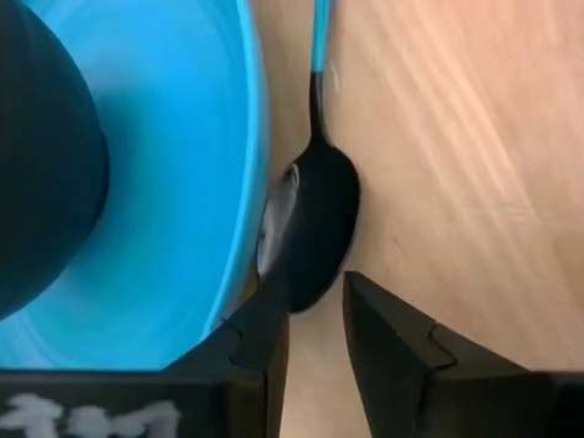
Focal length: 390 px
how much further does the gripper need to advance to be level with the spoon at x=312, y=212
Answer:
0.011 m
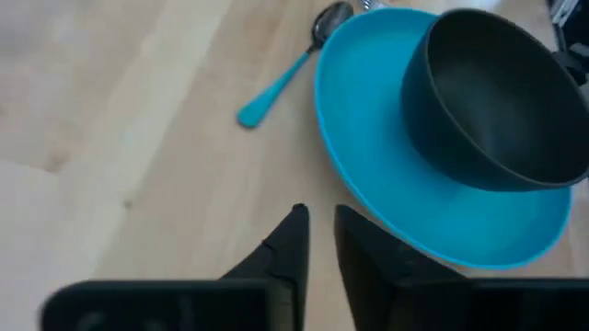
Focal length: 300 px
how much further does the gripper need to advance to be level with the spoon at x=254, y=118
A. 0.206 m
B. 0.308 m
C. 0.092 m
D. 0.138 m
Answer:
D. 0.138 m
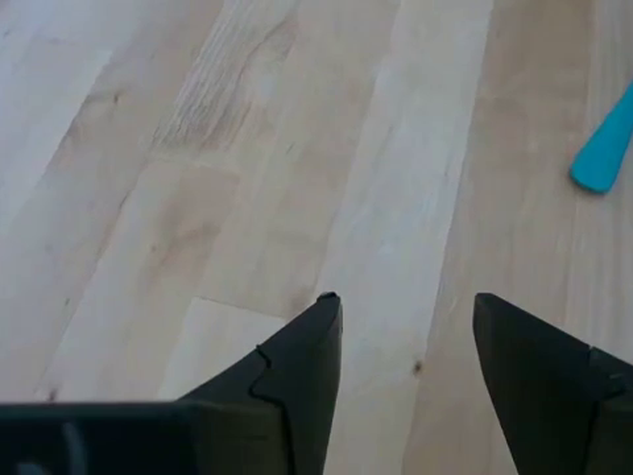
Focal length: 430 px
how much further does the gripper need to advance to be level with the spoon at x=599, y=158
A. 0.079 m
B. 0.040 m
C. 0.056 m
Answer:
A. 0.079 m
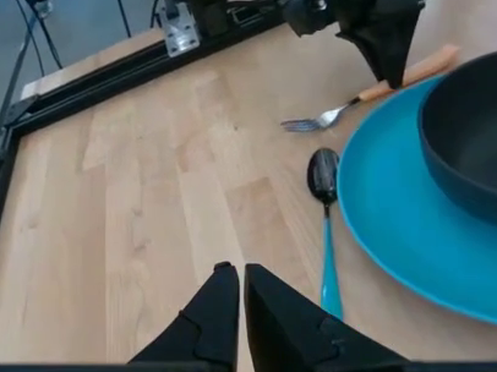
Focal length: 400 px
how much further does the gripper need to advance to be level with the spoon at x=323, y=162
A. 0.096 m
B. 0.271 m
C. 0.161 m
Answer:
B. 0.271 m
